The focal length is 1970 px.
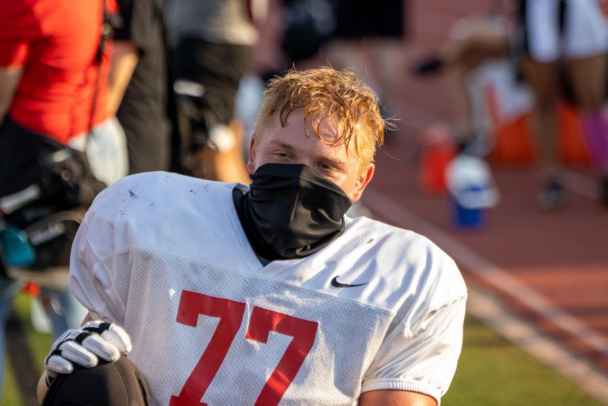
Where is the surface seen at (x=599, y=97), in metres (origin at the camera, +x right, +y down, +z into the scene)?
(2.11, -0.75, 14.09)

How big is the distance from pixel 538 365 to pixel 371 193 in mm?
6786

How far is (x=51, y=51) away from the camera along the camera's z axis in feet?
18.8

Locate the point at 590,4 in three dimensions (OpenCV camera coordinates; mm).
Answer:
(2024, -1399, 13930)

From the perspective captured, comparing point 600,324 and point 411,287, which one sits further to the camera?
point 600,324

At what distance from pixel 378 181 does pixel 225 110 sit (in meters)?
7.73

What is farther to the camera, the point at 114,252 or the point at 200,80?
the point at 200,80

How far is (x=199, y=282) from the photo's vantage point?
393 centimetres

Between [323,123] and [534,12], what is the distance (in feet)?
33.0

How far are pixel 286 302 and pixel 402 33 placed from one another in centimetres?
1448

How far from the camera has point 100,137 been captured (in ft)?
20.8

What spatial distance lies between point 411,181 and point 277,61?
9.93 meters

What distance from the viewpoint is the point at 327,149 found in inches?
158

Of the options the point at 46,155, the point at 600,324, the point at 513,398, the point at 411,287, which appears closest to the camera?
the point at 411,287

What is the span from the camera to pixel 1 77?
18.7 feet

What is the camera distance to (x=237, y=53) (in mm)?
9289

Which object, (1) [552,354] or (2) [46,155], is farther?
(1) [552,354]

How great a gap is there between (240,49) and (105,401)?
19.1ft

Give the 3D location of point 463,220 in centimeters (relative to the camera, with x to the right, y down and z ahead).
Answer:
(111, 12, 1377)

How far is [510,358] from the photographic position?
9.40 meters

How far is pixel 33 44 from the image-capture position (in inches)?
225

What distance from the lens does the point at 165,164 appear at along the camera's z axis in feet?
24.5

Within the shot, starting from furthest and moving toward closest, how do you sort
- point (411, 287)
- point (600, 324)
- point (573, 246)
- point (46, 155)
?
point (573, 246)
point (600, 324)
point (46, 155)
point (411, 287)
